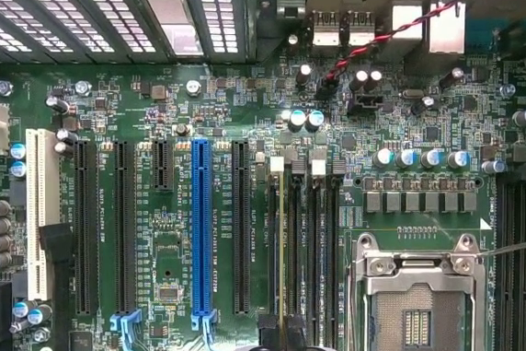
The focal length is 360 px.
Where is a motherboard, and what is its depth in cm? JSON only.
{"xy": [226, 196], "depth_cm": 19.6}
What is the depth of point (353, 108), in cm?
18.9
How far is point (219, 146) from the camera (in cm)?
19.5
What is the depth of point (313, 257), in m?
0.195
